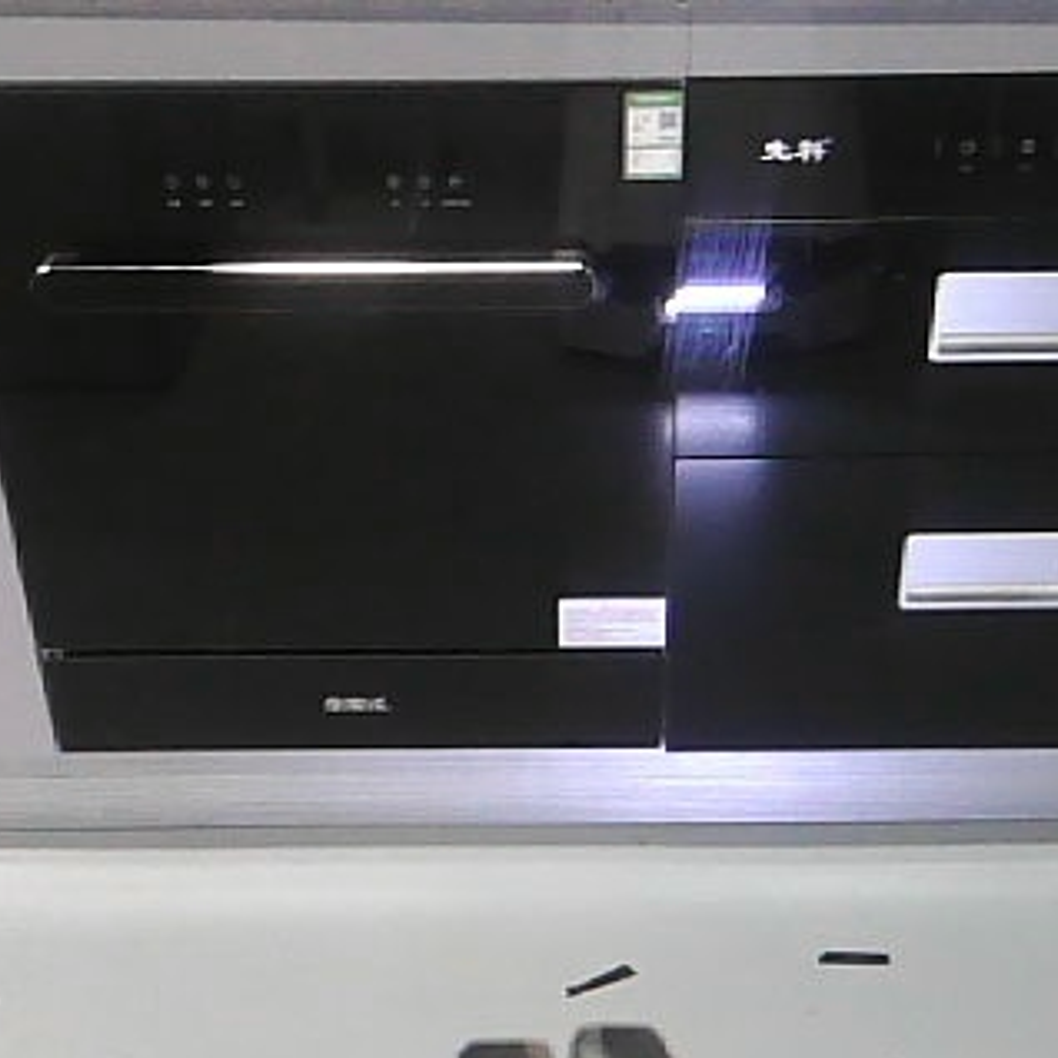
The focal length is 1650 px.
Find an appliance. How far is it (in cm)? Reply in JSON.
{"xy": [913, 407], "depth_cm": 137.6}
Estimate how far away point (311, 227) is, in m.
1.291
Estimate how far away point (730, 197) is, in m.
1.280
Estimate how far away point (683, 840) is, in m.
1.616
